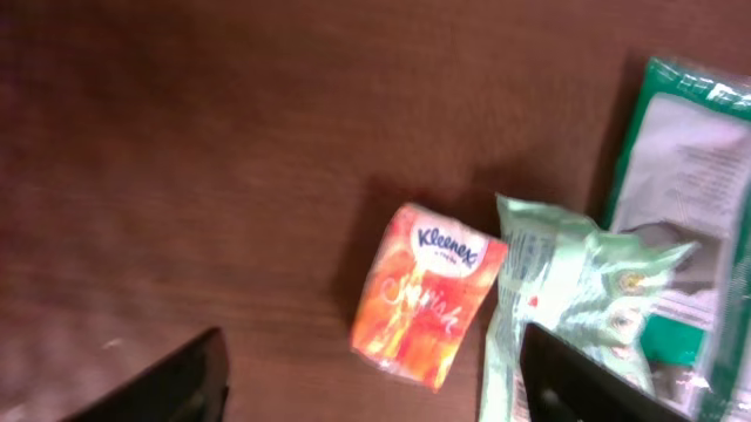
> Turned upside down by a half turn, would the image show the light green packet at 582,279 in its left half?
Yes
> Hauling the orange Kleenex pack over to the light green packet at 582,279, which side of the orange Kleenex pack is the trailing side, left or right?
Left
